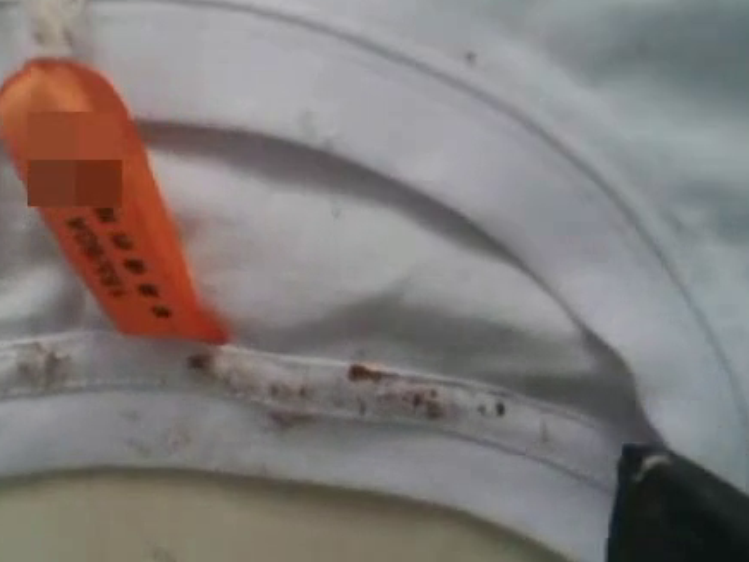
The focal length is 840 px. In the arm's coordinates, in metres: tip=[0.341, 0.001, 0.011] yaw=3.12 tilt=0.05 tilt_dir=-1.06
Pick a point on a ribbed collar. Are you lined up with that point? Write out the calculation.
Ribbed collar: at (296, 421)
Going straight down, the gripper lands at: (289, 396)
Error right in the picture ≈ 0.001 m
Error up in the picture ≈ -0.005 m
Picture right, in the arm's axes = (cos(yaw), sin(yaw)) = (cos(3.12), sin(3.12)) = (-1.000, 0.022)
Picture up, in the arm's axes = (-sin(yaw), cos(yaw)) = (-0.022, -1.000)
Move = error right × picture right + error up × picture up = 0.001 × (-1.000, 0.022) + (-0.005) × (-0.022, -1.000) = (-0.001, 0.005) m
Goal = tip + move = (0.341, 0.001) + (-0.001, 0.005) = (0.340, 0.006) m
Length of the move = √((-0.001)² + 0.005²) = 0.005 m
Lined up (within 0.02 m)? 0.005 < 0.02, so yes
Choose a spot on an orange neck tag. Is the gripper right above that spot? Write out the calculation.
Orange neck tag: at (97, 196)
Going straight down, the gripper lands at: (289, 396)
Error right in the picture ≈ -0.030 m
Error up in the picture ≈ 0.039 m
Picture right, in the arm's axes = (cos(yaw), sin(yaw)) = (cos(3.12), sin(3.12)) = (-1.000, 0.022)
Picture up, in the arm's axes = (-sin(yaw), cos(yaw)) = (-0.022, -1.000)
Move = error right × picture right + error up × picture up = -0.030 × (-1.000, 0.022) + 0.039 × (-0.022, -1.000) = (0.029, -0.040) m
Goal = tip + move = (0.341, 0.001) + (0.029, -0.040) = (0.370, -0.039) m
Length of the move = √(0.029² + (-0.040)²) = 0.049 m
Lined up (within 0.02 m)? 0.049 ≥ 0.02, so no
